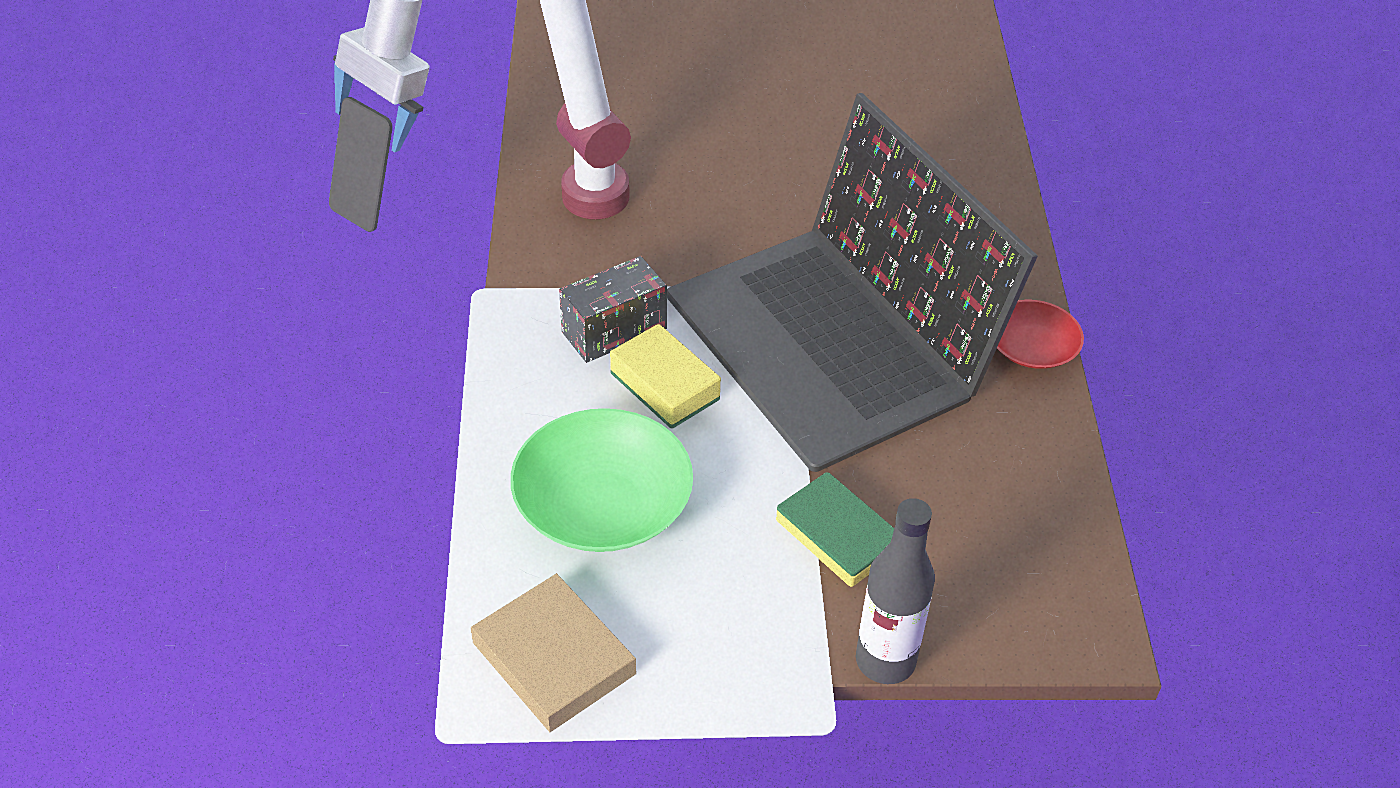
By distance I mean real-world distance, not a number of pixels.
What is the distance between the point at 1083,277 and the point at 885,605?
184.4 cm

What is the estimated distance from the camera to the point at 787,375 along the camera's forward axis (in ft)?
5.89

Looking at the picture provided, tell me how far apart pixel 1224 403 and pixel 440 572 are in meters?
1.45

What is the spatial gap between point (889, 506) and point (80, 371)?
1.82 metres

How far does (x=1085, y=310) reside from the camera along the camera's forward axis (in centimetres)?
308.3

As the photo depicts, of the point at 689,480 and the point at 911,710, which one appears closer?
the point at 689,480

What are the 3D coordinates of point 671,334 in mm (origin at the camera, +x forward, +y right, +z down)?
(1805, -32, -68)

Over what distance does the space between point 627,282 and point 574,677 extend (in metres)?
0.50

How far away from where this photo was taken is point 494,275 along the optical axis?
75.46 inches

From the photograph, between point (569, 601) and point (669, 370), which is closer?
point (569, 601)

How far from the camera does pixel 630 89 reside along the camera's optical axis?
2172 millimetres

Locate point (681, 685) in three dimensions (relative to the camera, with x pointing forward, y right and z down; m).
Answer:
(1.532, -0.018, 0.281)

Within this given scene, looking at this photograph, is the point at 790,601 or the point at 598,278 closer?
the point at 790,601

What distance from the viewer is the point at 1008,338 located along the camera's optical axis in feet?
6.09

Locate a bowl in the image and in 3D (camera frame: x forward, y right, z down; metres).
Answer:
(1041,335), at (1.862, 0.400, -0.069)

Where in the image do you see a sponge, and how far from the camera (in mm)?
(836,527), 1636 mm

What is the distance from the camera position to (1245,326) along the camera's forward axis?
3063 mm

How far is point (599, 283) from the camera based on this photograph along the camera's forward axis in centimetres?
180.6

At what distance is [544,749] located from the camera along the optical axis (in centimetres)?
241.0
